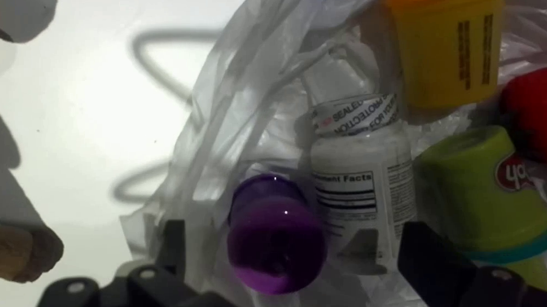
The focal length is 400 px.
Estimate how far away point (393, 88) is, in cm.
20.7
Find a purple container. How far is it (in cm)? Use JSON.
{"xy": [275, 243], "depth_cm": 17.5}
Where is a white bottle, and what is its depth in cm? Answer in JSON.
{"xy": [361, 150], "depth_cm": 18.0}
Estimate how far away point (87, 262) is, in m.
0.248
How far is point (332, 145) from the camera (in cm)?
18.7
